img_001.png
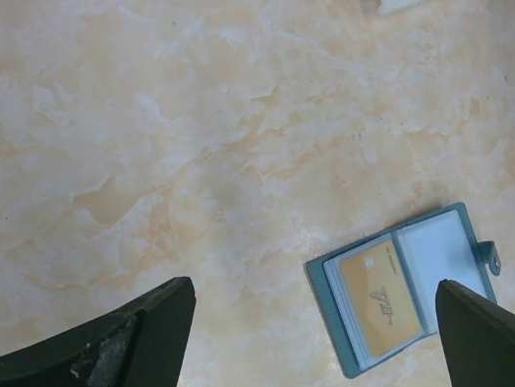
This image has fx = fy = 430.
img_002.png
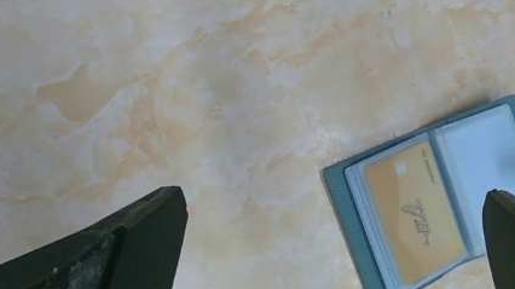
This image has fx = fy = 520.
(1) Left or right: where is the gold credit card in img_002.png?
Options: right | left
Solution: right
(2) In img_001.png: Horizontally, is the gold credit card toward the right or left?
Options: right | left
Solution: right
